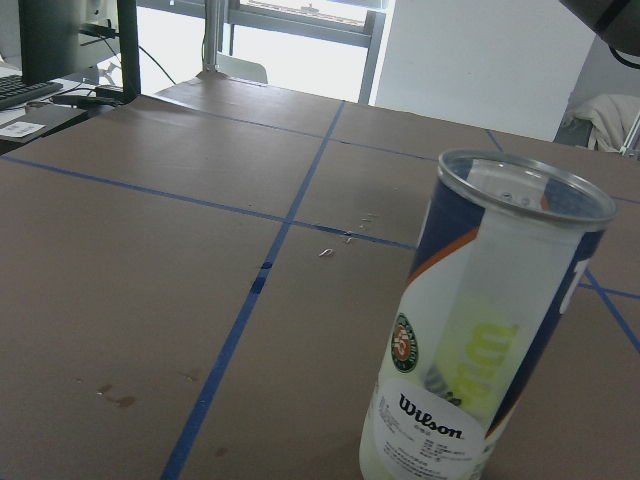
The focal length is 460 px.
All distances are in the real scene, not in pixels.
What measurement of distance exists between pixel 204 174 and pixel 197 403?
418mm

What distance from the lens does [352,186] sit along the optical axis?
739mm

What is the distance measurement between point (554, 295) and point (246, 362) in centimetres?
24.7

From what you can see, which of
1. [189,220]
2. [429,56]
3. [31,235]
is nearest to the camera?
[31,235]

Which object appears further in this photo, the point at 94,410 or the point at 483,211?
the point at 94,410

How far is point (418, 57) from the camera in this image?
2.280 metres

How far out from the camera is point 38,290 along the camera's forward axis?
40.4 cm

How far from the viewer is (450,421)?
237mm

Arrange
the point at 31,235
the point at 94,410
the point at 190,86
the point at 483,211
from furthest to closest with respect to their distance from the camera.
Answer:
the point at 190,86
the point at 31,235
the point at 94,410
the point at 483,211

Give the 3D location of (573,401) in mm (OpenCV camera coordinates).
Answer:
(219, 138, 400)

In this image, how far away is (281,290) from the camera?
18.34 inches

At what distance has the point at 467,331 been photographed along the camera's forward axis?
213 millimetres

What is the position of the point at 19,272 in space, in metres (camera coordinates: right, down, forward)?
(-0.273, 0.028, 0.420)

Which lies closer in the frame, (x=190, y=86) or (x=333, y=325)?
(x=333, y=325)

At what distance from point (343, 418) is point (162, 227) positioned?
31.1cm

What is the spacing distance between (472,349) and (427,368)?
0.089ft

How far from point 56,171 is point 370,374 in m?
0.491

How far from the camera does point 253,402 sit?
340 millimetres

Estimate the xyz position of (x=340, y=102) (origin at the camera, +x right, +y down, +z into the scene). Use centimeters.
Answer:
(5.4, -37.3, 124.0)

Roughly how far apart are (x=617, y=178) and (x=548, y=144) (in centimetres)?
22.7

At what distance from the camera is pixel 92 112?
982 millimetres

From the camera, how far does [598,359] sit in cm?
45.7

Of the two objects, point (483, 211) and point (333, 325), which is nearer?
point (483, 211)
